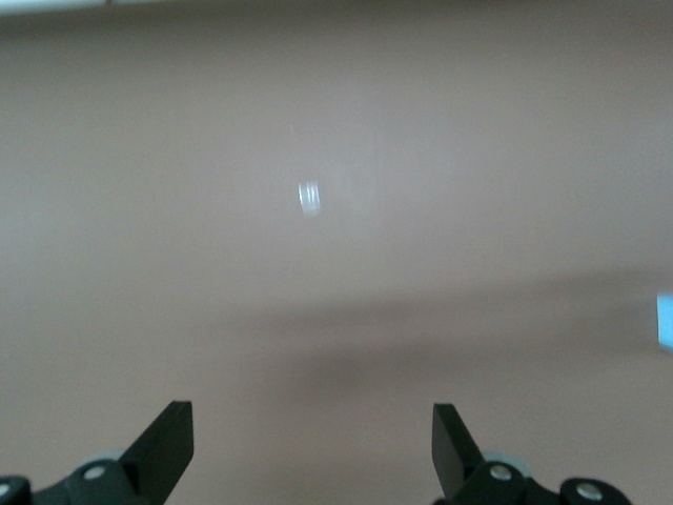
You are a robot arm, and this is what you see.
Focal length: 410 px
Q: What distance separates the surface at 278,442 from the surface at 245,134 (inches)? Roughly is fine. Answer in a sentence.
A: Going straight from the surface at 278,442 to the surface at 245,134 covers 16 inches.
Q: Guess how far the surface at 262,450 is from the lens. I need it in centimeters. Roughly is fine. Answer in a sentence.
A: Seen from the camera, the surface at 262,450 lies at a depth of 56 centimeters.
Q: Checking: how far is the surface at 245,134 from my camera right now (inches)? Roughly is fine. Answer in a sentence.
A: The distance from the camera to the surface at 245,134 is 21 inches.
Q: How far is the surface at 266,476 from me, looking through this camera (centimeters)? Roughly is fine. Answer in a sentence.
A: The estimated depth of the surface at 266,476 from the camera is 56 centimeters.
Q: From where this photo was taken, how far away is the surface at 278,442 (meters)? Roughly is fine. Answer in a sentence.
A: Along the camera's viewing axis, the surface at 278,442 is 0.55 meters out.
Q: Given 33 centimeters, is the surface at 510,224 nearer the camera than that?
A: no
